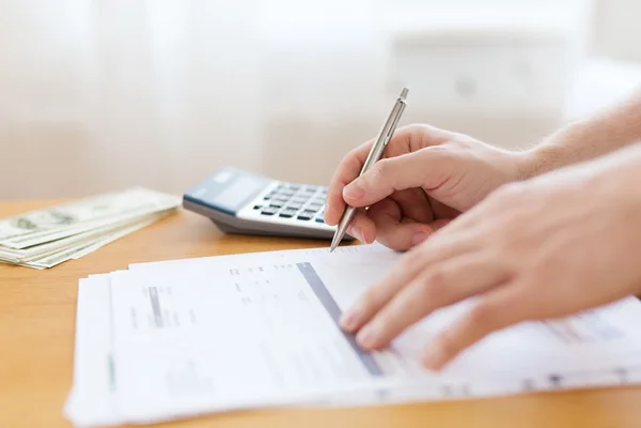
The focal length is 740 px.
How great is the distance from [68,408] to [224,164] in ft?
3.33

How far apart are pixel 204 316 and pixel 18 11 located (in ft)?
3.27

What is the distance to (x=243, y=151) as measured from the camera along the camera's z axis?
4.66ft

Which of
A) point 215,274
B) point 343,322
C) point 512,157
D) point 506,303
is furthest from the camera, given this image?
point 512,157

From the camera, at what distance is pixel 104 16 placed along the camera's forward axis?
1327 mm

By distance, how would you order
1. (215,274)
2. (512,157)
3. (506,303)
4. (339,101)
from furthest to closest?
(339,101), (512,157), (215,274), (506,303)

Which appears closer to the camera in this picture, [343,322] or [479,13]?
[343,322]

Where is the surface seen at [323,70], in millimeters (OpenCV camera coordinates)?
(5, -274, 1406)

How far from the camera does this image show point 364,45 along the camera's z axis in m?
1.39

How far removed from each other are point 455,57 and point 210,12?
1.60ft

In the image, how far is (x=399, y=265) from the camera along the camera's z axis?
498mm

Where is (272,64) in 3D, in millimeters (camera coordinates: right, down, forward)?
(-90, -283, 1398)

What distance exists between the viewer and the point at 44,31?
1320mm

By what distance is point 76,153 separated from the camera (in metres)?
1.38

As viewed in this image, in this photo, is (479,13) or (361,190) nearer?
(361,190)

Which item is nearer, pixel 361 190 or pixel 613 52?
pixel 361 190

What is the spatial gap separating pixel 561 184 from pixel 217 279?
297mm

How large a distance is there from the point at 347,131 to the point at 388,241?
0.74 meters

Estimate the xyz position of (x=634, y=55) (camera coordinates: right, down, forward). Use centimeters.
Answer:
(65, -33, 153)

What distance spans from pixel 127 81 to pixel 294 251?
0.78 meters

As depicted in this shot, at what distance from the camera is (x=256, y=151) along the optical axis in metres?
1.43

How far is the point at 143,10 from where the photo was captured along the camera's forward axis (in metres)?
1.33

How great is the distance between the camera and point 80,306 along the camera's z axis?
1.93 ft
